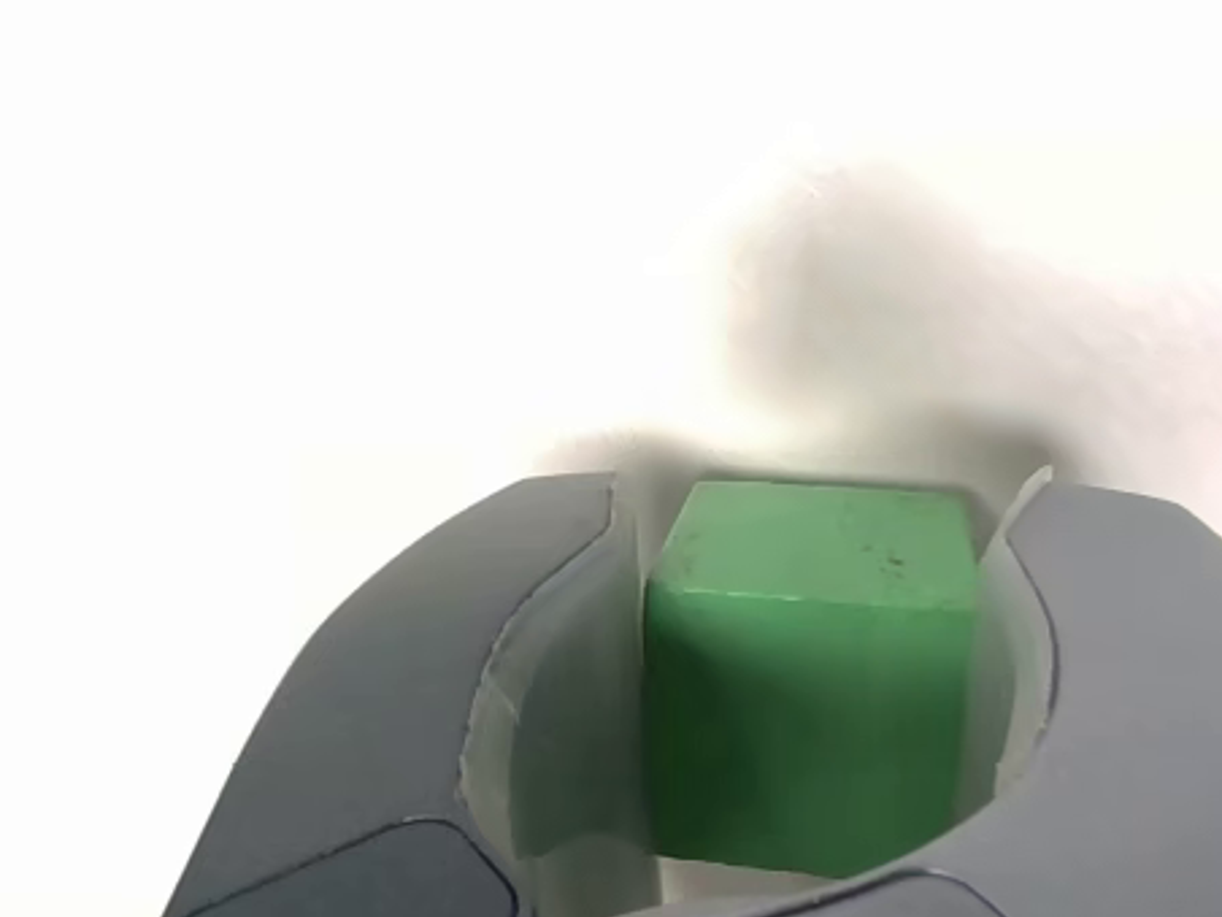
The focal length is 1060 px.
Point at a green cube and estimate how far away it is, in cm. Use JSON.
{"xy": [812, 612], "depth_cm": 12.1}
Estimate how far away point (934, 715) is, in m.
0.12
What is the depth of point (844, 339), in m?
0.16
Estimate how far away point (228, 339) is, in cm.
18.2
